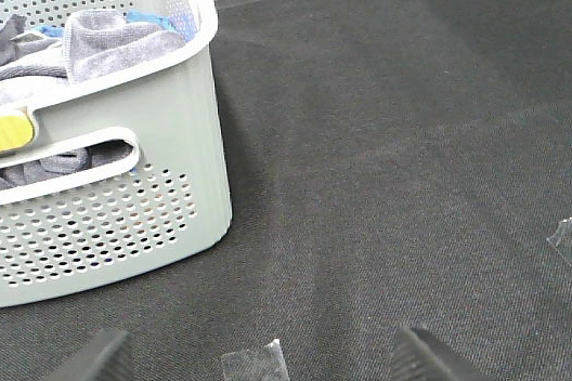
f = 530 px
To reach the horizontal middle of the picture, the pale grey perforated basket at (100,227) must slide right.
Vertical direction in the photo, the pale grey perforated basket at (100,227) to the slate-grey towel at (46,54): up.
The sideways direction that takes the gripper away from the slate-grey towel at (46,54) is right.
